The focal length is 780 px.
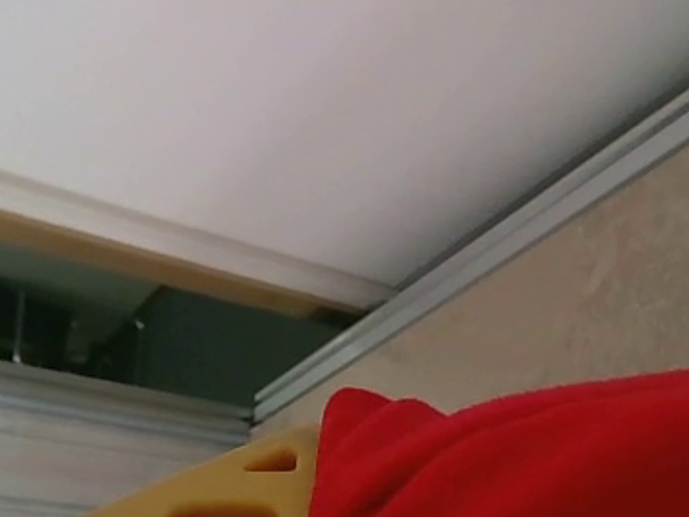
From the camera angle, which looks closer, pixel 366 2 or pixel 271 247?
pixel 366 2

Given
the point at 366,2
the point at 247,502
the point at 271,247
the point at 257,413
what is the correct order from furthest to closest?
the point at 257,413, the point at 271,247, the point at 366,2, the point at 247,502

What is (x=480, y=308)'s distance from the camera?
738mm

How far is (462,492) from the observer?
0.244 feet

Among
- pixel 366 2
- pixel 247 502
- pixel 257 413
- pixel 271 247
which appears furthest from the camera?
pixel 257 413

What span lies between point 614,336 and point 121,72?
446 mm

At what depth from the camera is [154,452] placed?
1.041 m

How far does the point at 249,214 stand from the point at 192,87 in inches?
7.93

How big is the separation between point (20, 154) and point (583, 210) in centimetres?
51.5

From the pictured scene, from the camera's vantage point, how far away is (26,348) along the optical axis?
12.865 ft

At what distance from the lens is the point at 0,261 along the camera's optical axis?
3.617m

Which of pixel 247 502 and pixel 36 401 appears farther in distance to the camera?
pixel 36 401

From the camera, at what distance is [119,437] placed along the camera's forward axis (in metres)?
1.020

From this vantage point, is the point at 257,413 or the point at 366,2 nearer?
the point at 366,2

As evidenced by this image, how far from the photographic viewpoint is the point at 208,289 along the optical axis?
37.26 inches

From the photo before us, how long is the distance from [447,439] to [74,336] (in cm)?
450.1

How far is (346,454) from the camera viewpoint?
0.083 meters

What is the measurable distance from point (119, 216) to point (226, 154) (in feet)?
0.535

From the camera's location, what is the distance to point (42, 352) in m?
3.960

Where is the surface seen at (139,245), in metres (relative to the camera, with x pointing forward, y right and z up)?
(0.858, -0.227, 0.015)

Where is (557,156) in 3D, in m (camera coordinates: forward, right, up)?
(0.754, 0.208, 0.100)

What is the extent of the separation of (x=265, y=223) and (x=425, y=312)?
195 mm

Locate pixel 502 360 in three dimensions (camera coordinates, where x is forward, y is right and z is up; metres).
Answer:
(0.695, 0.138, -0.088)
